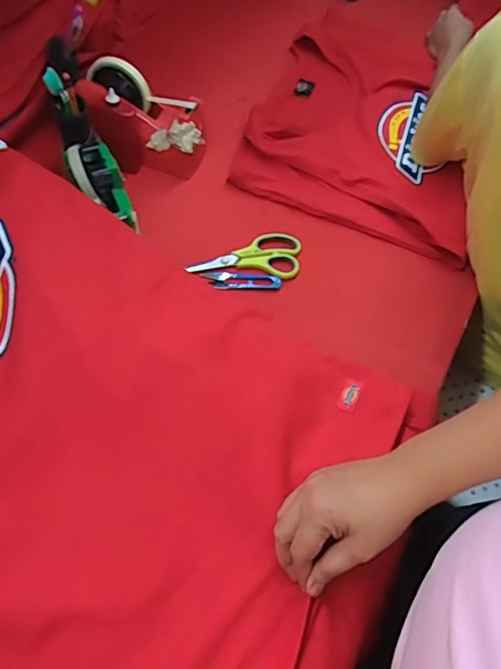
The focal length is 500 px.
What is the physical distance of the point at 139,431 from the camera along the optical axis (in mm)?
486

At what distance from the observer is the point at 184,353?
0.519 metres

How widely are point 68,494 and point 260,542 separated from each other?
0.605ft

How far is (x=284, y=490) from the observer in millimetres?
490

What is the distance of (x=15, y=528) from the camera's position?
1.421 ft

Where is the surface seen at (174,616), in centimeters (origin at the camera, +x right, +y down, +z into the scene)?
(-6.8, 24.9, 43.9)

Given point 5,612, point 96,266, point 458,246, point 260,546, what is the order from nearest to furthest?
point 5,612
point 260,546
point 96,266
point 458,246

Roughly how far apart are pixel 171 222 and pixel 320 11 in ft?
1.886

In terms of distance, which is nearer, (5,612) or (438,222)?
(5,612)

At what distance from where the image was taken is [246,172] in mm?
728

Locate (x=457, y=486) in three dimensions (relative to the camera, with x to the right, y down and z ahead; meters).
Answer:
(0.169, 0.124, 0.405)

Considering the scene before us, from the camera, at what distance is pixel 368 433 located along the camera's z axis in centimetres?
53.7

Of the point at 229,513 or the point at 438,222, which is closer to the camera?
the point at 229,513

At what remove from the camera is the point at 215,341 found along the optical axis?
1.768ft

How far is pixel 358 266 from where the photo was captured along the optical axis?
69.3 centimetres

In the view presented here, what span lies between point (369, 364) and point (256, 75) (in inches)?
22.84

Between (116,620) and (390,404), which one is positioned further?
(390,404)

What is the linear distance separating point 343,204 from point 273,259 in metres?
0.156

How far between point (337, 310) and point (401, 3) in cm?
77.7

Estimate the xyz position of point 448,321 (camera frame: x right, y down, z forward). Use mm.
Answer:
(266, -18, 666)

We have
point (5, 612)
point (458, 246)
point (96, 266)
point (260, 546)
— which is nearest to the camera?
point (5, 612)

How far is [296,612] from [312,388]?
22.2 centimetres

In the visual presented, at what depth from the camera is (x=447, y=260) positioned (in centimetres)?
70.5
